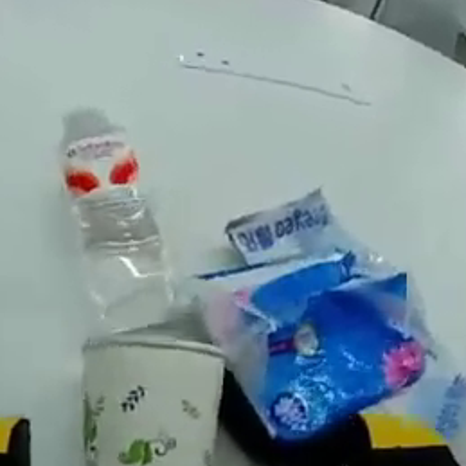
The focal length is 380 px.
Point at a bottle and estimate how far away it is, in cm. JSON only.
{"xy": [114, 238], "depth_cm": 22.1}
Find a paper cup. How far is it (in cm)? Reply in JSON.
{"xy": [150, 385], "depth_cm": 14.3}
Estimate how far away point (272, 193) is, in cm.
32.2
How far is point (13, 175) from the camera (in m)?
0.27
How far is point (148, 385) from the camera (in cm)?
14.3
